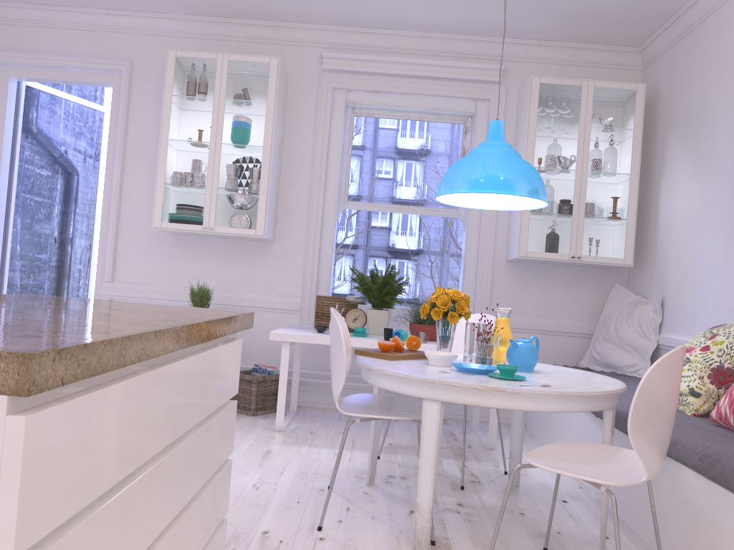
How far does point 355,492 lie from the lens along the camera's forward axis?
2.91 m

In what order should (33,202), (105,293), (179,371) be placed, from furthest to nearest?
(33,202), (105,293), (179,371)

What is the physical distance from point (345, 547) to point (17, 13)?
4.87 meters

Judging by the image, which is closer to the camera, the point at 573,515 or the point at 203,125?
the point at 573,515

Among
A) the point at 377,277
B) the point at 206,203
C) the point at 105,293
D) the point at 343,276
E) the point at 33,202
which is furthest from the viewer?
the point at 343,276

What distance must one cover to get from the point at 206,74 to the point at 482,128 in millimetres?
2109

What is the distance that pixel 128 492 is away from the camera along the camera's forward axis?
3.13ft

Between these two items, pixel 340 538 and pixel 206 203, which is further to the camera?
pixel 206 203

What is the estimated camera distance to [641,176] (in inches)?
188

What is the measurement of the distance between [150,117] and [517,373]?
367cm

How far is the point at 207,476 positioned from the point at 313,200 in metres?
3.65

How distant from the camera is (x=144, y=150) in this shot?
16.3 ft

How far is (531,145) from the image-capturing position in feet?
14.8

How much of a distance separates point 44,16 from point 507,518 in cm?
495

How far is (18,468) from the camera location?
0.65 meters

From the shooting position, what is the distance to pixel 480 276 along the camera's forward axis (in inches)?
193

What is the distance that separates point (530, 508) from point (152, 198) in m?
3.59

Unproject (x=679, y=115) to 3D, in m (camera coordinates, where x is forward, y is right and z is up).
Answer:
(4.23, 2.08, 1.06)

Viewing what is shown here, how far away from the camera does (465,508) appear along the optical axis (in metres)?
2.80

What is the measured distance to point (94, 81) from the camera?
504cm

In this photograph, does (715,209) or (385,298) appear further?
(385,298)

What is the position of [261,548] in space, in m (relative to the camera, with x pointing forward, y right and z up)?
(2.22, -0.37, -0.96)

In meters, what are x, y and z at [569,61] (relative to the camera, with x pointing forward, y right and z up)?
(4.92, 1.57, 1.65)
